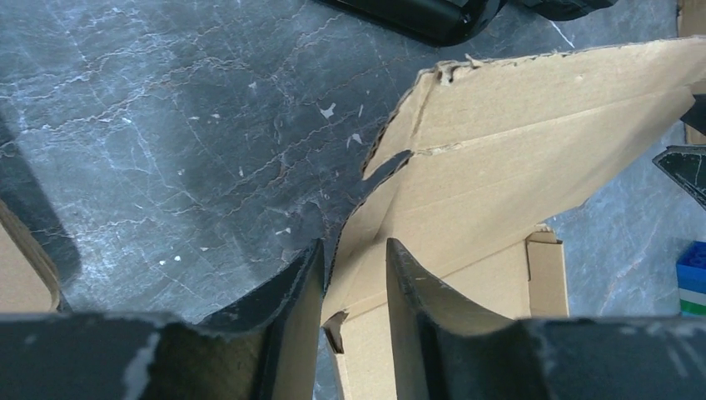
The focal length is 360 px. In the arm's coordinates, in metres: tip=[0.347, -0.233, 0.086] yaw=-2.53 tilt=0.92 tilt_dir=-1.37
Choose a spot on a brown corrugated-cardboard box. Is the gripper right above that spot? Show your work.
Brown corrugated-cardboard box: pixel (520, 129)
Where the gripper would land: (348, 244)
Error right in the picture ~ 0.062 m
Error up in the picture ~ 0.048 m
Picture right, in the arm's axes = (cos(yaw), sin(yaw)) = (cos(-2.53), sin(-2.53)) = (-0.819, -0.574)
Picture up, in the arm's axes = (-sin(yaw), cos(yaw)) = (0.574, -0.819)
Move = error right * picture right + error up * picture up = 0.062 * (-0.819, -0.574) + 0.048 * (0.574, -0.819) = (-0.023, -0.075) m
New position = tip + move = (0.347, -0.233) + (-0.023, -0.075) = (0.324, -0.308) m
Distance to move = sqrt((-0.023)**2 + (-0.075)**2) = 0.078 m
Lined up (within 0.02 m)? 0.078 >= 0.02, so no
